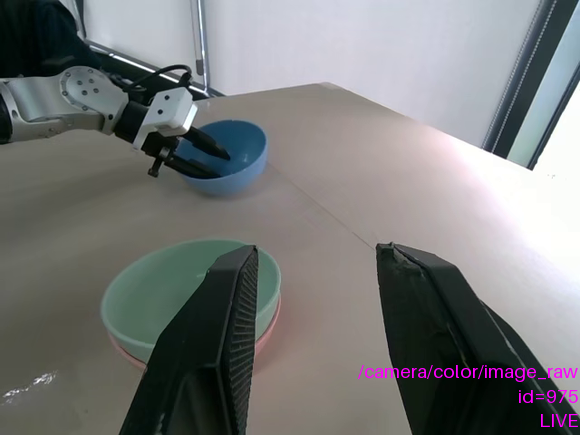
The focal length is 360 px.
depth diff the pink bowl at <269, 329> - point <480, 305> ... 9 inches
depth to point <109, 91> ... 15 inches
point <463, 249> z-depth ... 17 inches
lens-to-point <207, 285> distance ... 3 inches
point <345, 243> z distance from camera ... 17 inches
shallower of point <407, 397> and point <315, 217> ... point <407, 397>
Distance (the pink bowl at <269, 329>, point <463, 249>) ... 10 inches
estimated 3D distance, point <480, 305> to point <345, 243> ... 14 inches
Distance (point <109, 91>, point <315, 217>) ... 11 inches
